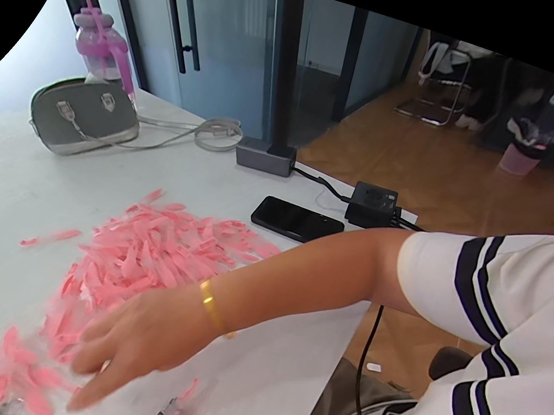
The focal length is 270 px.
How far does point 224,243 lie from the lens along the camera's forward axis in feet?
1.44

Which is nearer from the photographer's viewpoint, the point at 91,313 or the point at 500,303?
the point at 500,303

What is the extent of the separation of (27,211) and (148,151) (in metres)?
0.25

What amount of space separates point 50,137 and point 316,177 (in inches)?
23.10

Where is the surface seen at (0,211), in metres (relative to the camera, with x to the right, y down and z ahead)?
(-0.478, 0.008, 0.469)

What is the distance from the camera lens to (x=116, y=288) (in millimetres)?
354

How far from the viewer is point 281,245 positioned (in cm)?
45.3

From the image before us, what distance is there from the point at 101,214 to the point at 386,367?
1094mm

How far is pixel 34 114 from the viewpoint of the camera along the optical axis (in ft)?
1.84

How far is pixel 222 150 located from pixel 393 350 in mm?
980

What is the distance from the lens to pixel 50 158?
59.2cm

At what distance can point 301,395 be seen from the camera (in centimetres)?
29.8

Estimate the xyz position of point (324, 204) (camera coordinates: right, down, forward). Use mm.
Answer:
(96, -7, 552)

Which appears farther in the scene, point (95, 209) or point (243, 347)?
point (95, 209)

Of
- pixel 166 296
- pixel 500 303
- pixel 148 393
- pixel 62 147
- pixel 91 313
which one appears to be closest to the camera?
pixel 500 303

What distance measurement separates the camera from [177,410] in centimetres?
26.0

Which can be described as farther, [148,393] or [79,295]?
[79,295]

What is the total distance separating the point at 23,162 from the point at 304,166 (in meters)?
0.60

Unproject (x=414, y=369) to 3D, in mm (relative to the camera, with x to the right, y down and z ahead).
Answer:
(517, 610, 1022)

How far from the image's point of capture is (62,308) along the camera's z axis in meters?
0.34

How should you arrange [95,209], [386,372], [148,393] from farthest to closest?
[386,372] > [95,209] > [148,393]

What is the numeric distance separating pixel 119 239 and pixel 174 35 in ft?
5.87

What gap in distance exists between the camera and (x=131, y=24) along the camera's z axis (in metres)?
2.24
